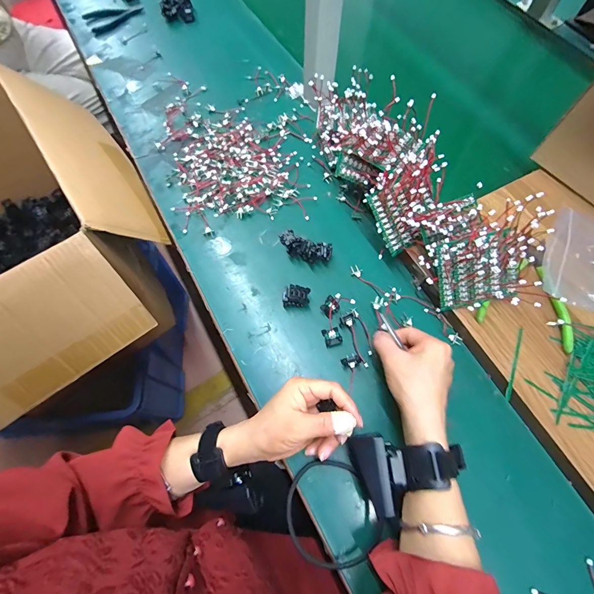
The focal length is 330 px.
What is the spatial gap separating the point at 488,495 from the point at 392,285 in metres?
0.252

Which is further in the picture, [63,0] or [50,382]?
[63,0]

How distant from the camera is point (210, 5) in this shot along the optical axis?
692 millimetres

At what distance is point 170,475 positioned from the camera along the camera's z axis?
33.0 centimetres

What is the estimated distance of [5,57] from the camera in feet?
2.646

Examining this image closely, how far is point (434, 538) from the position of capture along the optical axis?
10.31 inches

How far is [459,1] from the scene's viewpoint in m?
0.758

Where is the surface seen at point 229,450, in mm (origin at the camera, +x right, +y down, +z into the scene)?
(-67, 154, 329)

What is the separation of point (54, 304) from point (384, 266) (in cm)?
46.0

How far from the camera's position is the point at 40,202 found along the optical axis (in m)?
0.849

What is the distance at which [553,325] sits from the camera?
0.385 metres

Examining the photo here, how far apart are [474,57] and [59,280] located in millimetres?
998

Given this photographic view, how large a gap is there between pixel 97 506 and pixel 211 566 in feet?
0.390

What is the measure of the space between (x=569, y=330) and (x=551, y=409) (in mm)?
93

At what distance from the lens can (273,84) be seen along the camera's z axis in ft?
1.935

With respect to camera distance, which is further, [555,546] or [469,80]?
[469,80]

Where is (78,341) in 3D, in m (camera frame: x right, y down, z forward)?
(-0.325, 0.066, 0.487)

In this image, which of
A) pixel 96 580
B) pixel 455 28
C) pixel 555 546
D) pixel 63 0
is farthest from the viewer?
pixel 455 28

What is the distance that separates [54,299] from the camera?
1.491 ft

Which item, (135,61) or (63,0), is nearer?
(135,61)

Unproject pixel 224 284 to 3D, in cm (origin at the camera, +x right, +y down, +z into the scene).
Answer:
(-9.7, -1.7, 43.8)

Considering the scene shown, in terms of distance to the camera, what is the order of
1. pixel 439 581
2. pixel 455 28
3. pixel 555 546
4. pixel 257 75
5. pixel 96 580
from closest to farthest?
1. pixel 96 580
2. pixel 439 581
3. pixel 555 546
4. pixel 257 75
5. pixel 455 28

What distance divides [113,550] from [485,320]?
1.382 ft
